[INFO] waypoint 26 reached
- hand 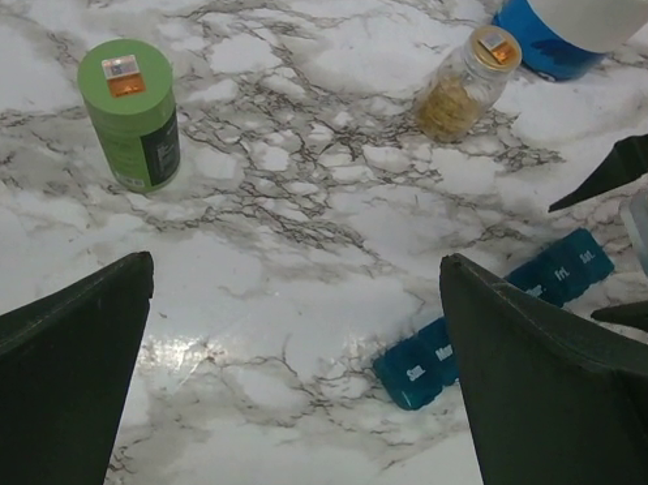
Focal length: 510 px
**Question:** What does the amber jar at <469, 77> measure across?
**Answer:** 4.8cm

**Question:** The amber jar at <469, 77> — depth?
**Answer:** 36.1cm

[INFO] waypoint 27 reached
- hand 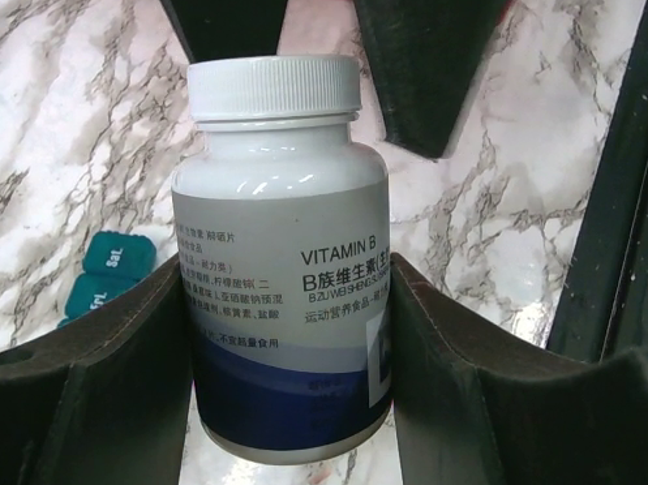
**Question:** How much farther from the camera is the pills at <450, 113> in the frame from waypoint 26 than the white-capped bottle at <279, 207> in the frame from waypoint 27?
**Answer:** 29.8cm

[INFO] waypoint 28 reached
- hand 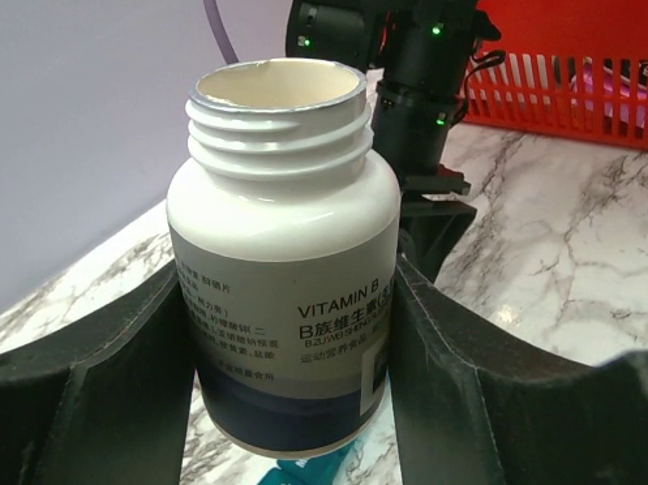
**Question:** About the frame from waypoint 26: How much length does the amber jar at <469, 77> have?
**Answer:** 9.7cm

